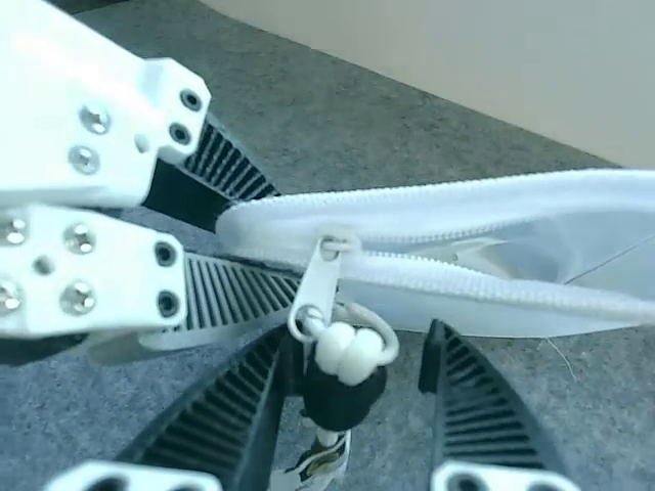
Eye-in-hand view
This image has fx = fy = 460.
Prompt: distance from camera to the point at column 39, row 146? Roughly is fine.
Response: Approx. 9 centimeters.

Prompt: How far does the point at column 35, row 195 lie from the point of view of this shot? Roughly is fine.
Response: Approx. 9 centimeters.

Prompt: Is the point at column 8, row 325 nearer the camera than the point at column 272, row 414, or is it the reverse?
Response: The point at column 8, row 325.

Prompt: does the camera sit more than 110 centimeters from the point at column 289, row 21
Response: No.

